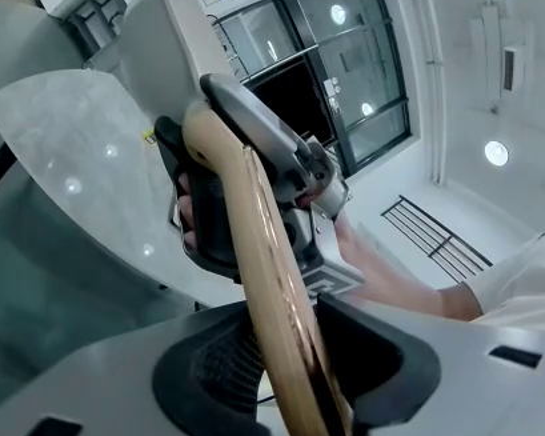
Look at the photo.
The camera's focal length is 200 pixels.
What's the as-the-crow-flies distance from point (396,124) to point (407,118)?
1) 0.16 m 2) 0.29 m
2
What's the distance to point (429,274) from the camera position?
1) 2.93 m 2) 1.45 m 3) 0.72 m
1
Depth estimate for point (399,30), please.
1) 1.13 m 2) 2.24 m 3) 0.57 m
2
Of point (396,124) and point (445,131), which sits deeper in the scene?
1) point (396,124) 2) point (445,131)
1
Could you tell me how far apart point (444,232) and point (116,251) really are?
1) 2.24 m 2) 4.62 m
2
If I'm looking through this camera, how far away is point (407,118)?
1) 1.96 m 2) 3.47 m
2
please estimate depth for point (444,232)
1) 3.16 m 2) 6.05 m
1
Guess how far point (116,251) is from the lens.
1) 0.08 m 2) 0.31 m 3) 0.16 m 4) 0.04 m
2
